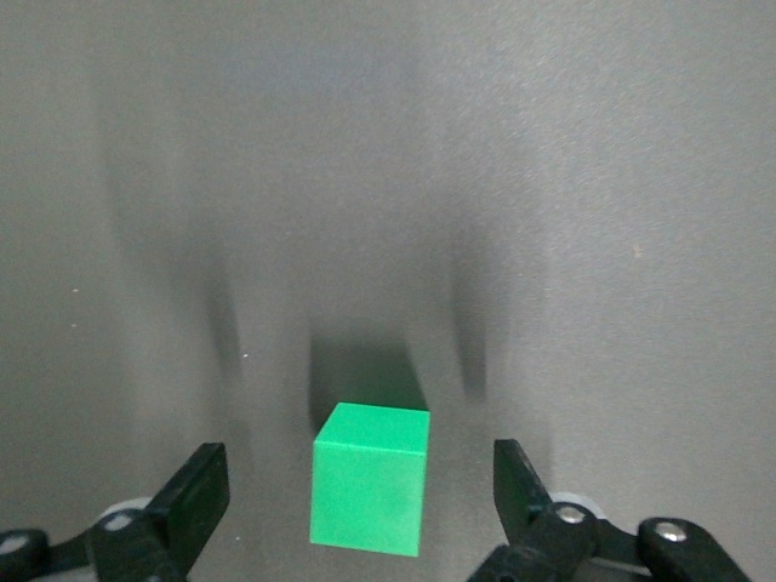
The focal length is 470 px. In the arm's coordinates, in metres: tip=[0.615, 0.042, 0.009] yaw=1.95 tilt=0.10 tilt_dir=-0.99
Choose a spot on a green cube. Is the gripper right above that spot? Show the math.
Green cube: at (370, 449)
Spot straight below the gripper: (362, 473)
Error right in the image ≈ 0.007 m
Error up in the image ≈ 0.018 m
Image right, in the arm's axes = (cos(yaw), sin(yaw)) = (cos(1.95), sin(1.95)) = (-0.370, 0.929)
Image up, in the arm's axes = (-sin(yaw), cos(yaw)) = (-0.929, -0.370)
Move = error right · image right + error up · image up = 0.007 · (-0.370, 0.929) + 0.018 · (-0.929, -0.370) = (-0.019, 0.000) m
Target = tip + move = (0.615, 0.042) + (-0.019, 0.000) = (0.596, 0.042) m
Length of the move = √((-0.019)² + 0.000²) = 0.019 m
Lined up (within 0.02 m)? 0.019 < 0.02, so yes
